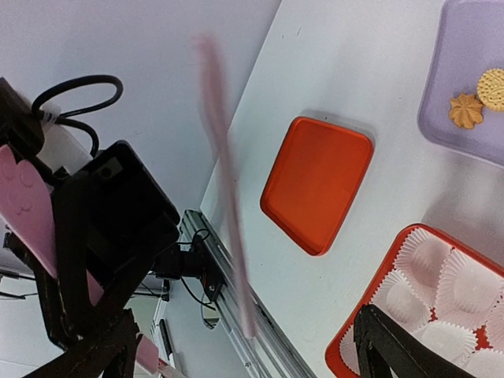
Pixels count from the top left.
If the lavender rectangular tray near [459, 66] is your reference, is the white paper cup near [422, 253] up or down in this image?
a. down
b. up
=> a
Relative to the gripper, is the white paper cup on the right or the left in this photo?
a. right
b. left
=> a
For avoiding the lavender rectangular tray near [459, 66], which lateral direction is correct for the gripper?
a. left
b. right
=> a
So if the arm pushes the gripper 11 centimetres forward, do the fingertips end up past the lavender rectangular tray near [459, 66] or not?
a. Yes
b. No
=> b
